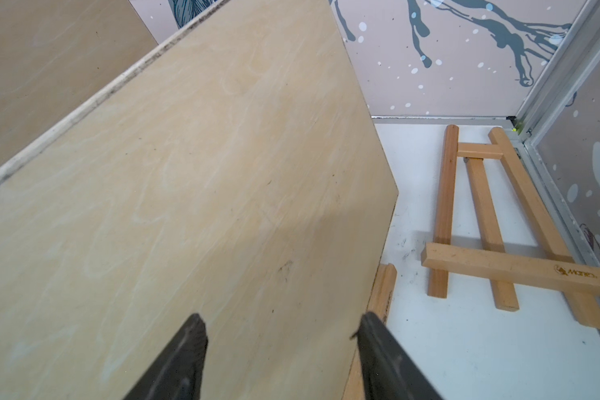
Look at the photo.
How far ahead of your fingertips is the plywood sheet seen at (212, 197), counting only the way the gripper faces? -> 0.065 m
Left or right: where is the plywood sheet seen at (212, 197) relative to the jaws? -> left
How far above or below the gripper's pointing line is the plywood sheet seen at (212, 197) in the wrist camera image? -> up: 0.008 m
